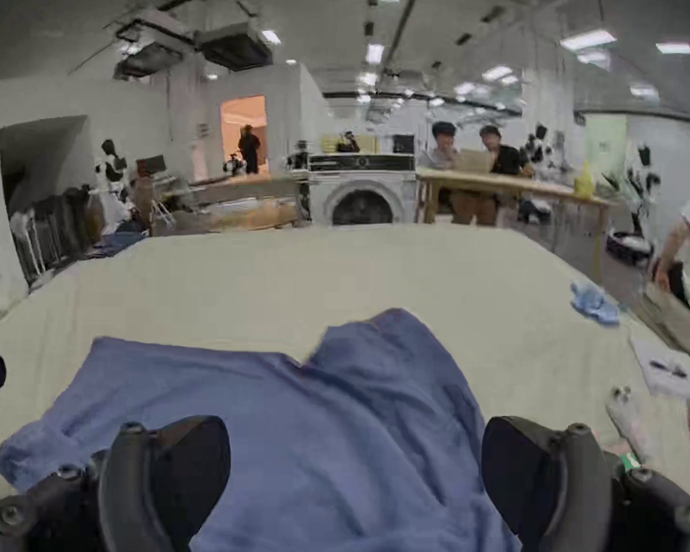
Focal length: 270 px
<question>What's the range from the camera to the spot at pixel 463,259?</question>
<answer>28.9 inches</answer>
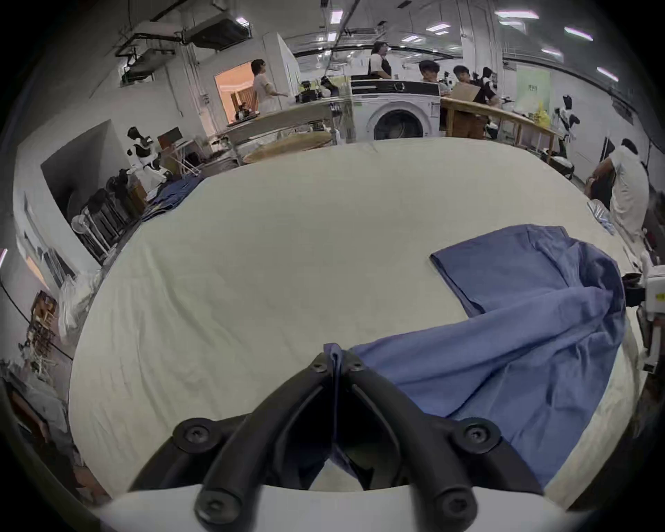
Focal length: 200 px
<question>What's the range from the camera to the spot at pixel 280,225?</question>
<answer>13.7 inches</answer>
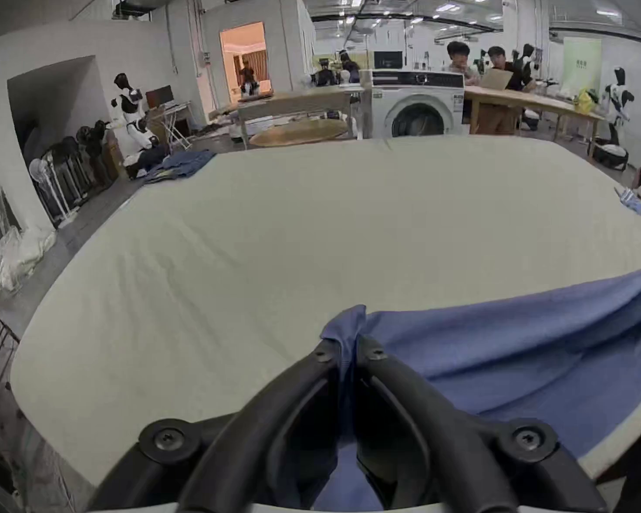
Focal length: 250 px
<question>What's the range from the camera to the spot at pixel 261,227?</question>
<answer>19.5 inches</answer>
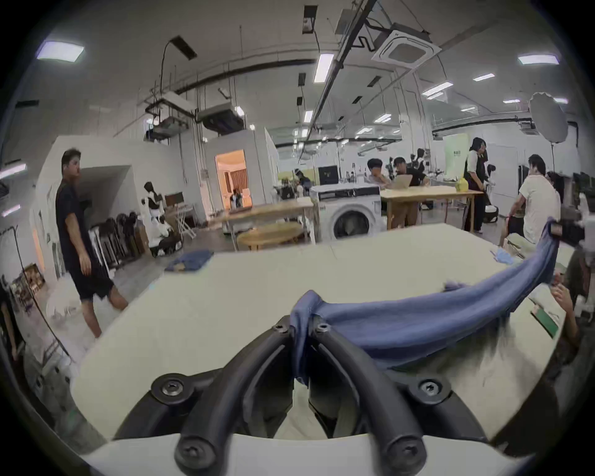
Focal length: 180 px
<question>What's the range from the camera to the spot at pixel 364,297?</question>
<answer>20.8 inches</answer>
